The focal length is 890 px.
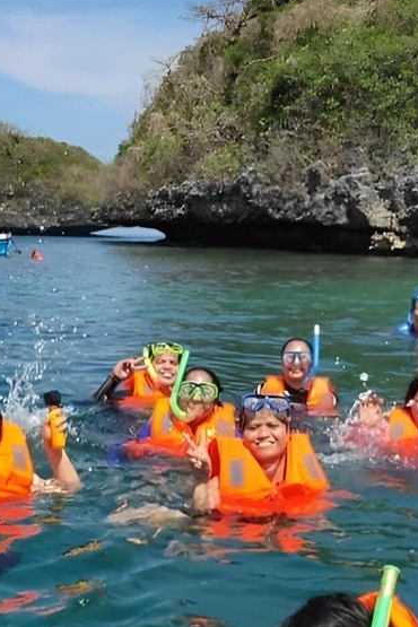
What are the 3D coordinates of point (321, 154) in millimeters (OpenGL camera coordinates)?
(3703, 5251, -29424)

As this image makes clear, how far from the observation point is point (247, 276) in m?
22.0

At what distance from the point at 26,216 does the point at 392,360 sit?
45.3 metres

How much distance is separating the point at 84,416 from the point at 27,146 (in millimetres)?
54776

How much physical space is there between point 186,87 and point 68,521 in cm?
3143

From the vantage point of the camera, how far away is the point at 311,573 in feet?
15.6

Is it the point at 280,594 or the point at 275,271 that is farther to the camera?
the point at 275,271

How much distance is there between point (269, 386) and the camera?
8307 millimetres

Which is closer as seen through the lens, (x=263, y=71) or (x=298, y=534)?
(x=298, y=534)

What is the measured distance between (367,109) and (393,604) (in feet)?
90.2

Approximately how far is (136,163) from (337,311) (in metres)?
22.3

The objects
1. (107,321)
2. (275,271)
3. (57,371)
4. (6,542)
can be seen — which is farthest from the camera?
(275,271)

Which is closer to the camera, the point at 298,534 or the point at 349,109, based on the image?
the point at 298,534

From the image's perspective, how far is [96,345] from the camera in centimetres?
1286

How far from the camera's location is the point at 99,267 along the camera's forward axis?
27.6 metres

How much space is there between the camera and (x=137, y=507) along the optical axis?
576 cm

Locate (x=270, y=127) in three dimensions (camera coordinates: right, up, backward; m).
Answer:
(2.13, 6.44, -30.82)

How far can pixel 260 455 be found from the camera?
5.59m

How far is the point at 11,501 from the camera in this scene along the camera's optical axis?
5598 millimetres

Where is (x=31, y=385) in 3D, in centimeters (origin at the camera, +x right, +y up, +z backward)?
(-201, -82, -1004)

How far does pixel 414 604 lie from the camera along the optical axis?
173 inches

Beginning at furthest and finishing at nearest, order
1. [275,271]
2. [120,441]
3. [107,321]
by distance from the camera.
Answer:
[275,271]
[107,321]
[120,441]

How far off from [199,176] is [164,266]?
6.88 metres
